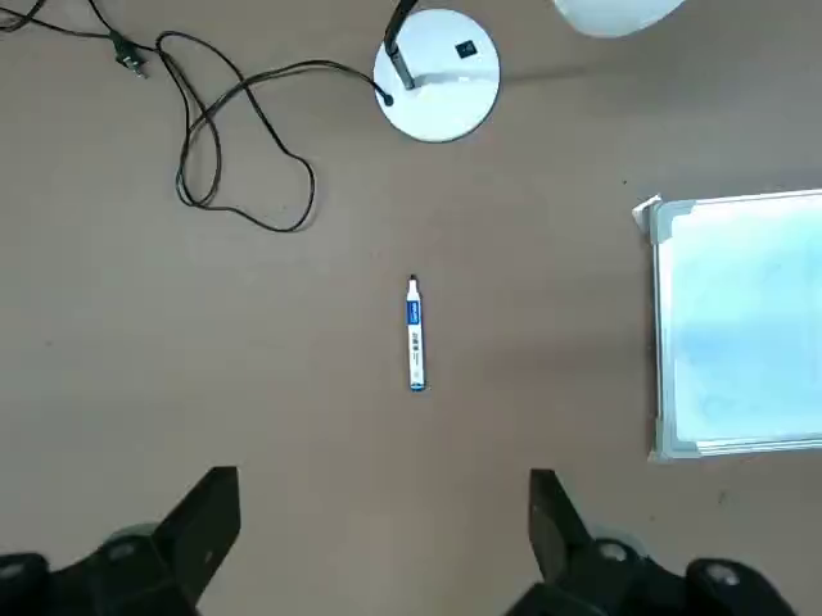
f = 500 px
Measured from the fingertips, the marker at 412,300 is 43.0cm away.
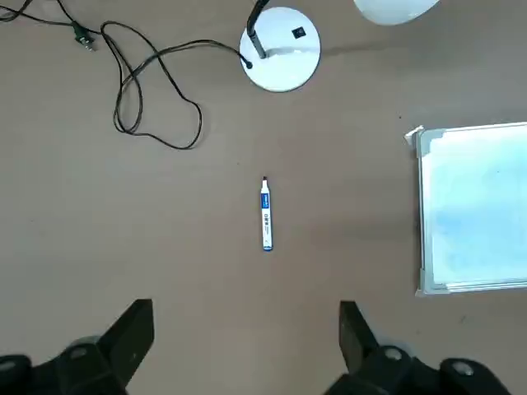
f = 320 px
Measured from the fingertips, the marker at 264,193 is 43.0cm away.
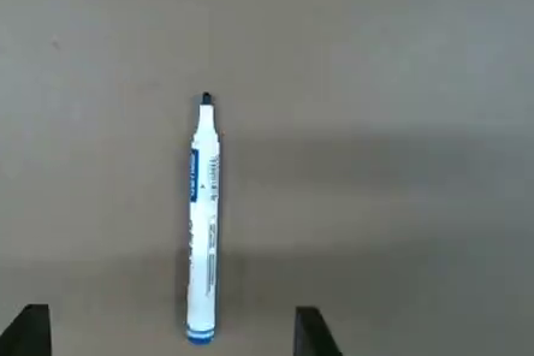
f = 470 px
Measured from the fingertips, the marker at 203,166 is 11.0cm away.
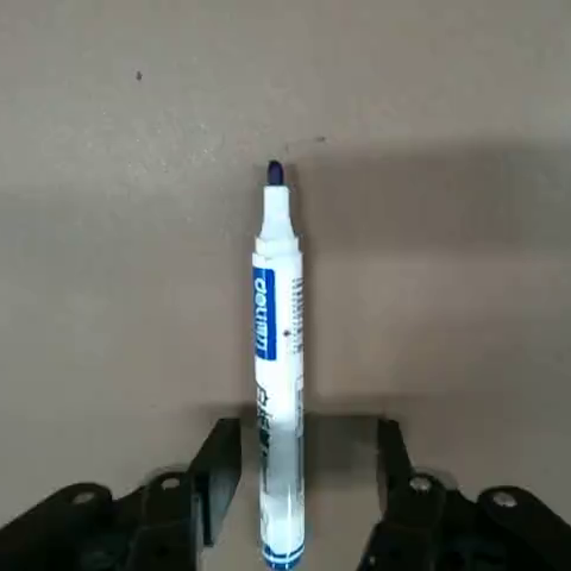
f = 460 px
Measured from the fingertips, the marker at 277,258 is 6.7cm away.
